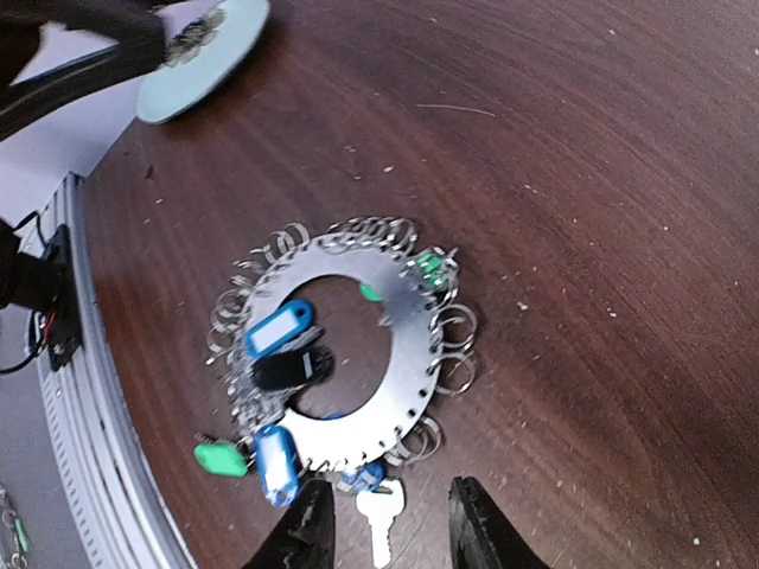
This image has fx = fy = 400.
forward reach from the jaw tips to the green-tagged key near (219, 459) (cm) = 9.9
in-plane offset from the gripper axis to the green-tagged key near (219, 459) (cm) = 10.7 to the left, 10.7 down
